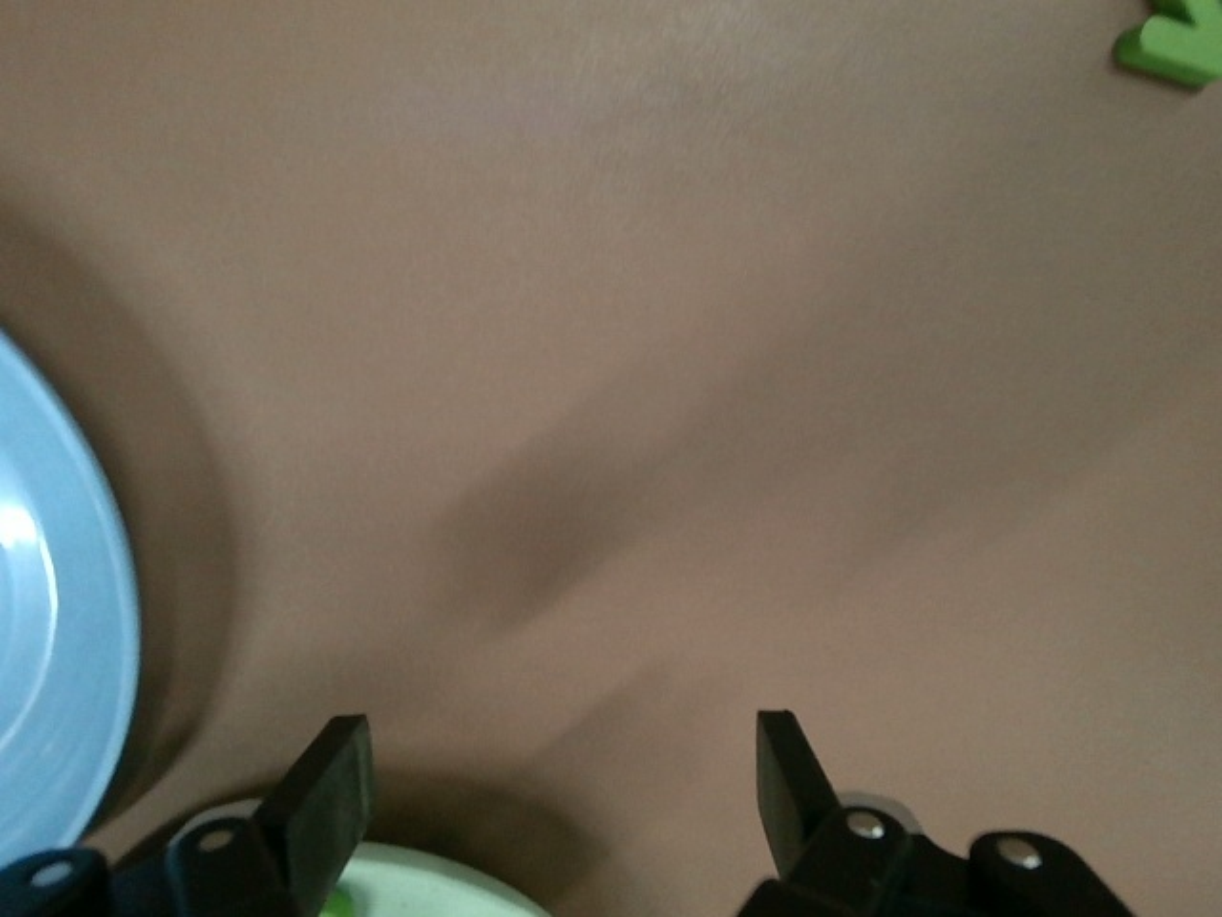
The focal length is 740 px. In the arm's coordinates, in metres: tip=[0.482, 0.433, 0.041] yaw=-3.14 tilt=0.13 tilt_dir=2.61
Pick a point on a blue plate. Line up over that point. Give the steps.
Blue plate: pixel (69, 612)
Spot straight below the gripper: (555, 642)
Error right in the image ≈ -0.119 m
Error up in the image ≈ 0.020 m
Image right, in the arm's axes = (cos(yaw), sin(yaw)) = (cos(-3.14), sin(-3.14)) = (-1.000, -0.002)
Image up, in the arm's axes = (-sin(yaw), cos(yaw)) = (0.002, -1.000)
Move = error right × image right + error up × image up = -0.119 × (-1.000, -0.002) + 0.020 × (0.002, -1.000) = (0.119, -0.020) m
Target = tip + move = (0.482, 0.433) + (0.119, -0.020) = (0.601, 0.413) m
Distance to move = √(0.119² + (-0.020)²) = 0.121 m
Lined up before moving (within 0.02 m)? 0.121 ≥ 0.02, so no
